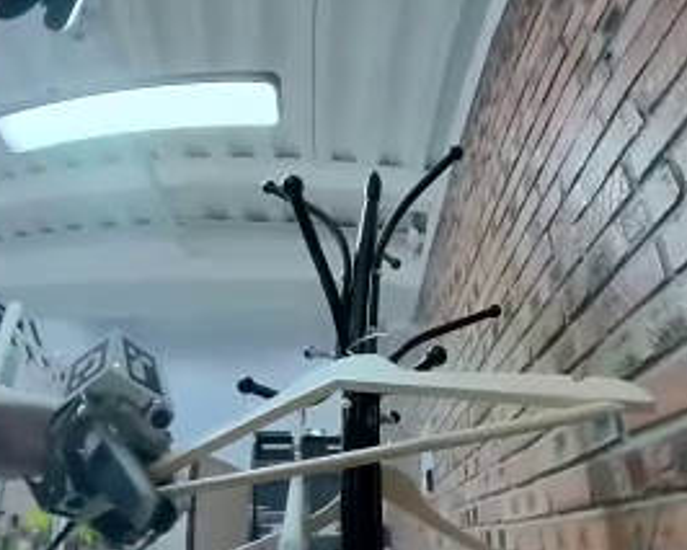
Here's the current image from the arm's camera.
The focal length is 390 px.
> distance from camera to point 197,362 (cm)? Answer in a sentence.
Point 197,362 sits 555.2 cm from the camera.
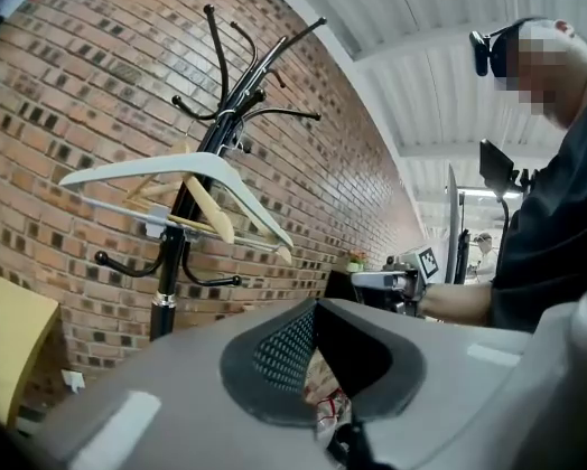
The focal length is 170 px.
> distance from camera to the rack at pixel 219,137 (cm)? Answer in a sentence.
The rack at pixel 219,137 sits 29.9 cm from the camera.
